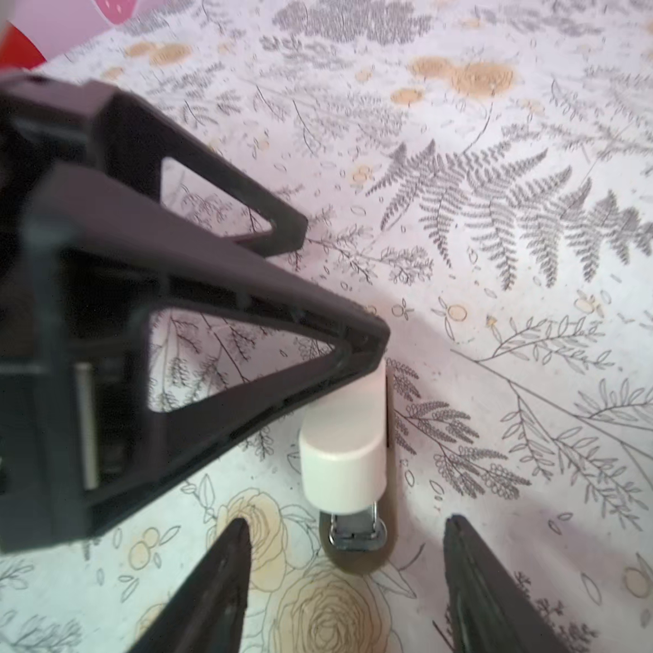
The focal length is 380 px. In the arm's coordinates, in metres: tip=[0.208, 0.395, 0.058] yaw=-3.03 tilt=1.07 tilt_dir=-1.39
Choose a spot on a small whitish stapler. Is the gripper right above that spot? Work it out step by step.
Small whitish stapler: at (343, 458)
Where the gripper would land: (358, 554)
Offset right in the picture: about 0.000 m
Offset up in the picture: about 0.019 m
Picture right, in the arm's axes = (cos(yaw), sin(yaw)) = (cos(-3.03), sin(-3.03)) = (-0.994, -0.111)
Picture up, in the arm's axes = (-sin(yaw), cos(yaw)) = (0.111, -0.994)
Move = offset right * picture right + offset up * picture up = 0.000 * (-0.994, -0.111) + 0.019 * (0.111, -0.994) = (0.002, -0.019) m
Target = tip + move = (0.208, 0.395) + (0.002, -0.019) = (0.210, 0.376) m
Distance to move = sqrt(0.002^2 + (-0.019)^2) = 0.019 m
Lined up (within 0.02 m)? 0.019 < 0.02, so yes
